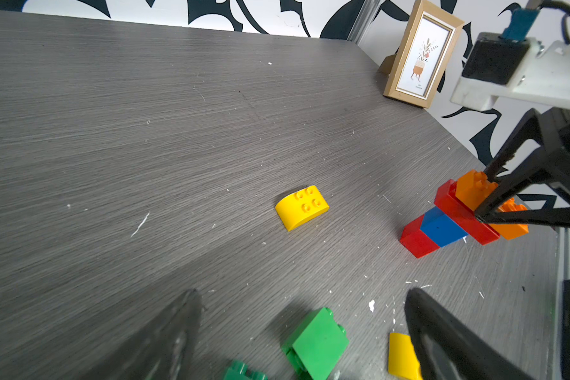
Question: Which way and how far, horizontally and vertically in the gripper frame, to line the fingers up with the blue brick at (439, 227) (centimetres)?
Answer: right 16.4 and down 7.0

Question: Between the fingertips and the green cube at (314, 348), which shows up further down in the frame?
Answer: the green cube at (314, 348)

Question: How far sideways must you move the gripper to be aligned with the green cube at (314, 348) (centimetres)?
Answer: right 1.1

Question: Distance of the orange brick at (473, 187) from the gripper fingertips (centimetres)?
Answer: 21.6

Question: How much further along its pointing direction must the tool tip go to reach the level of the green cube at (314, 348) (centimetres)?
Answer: 2.9

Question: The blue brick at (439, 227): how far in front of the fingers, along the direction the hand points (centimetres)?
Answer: 13.7

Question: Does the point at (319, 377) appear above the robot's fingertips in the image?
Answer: no

